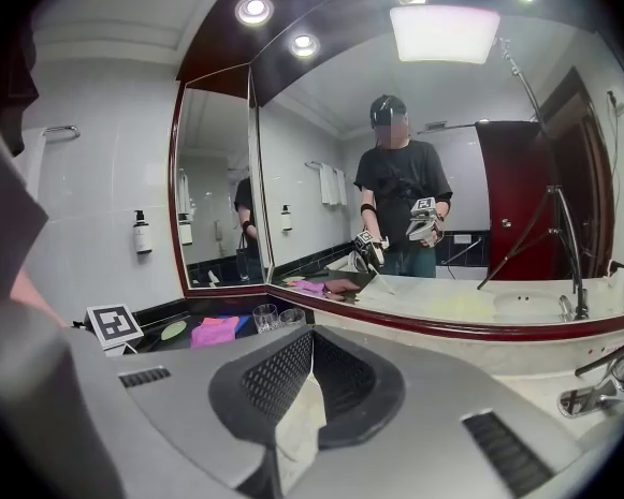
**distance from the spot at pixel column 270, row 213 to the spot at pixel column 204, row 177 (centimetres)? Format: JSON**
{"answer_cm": 126.4}

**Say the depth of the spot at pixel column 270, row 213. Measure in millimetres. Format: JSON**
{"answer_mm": 963}

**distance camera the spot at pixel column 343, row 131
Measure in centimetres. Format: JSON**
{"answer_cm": 158.2}

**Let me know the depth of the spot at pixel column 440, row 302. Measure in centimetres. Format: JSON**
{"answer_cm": 54.1}

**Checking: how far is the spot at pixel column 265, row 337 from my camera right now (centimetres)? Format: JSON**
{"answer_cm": 8.7}

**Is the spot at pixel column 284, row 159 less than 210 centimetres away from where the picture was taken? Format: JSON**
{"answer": true}

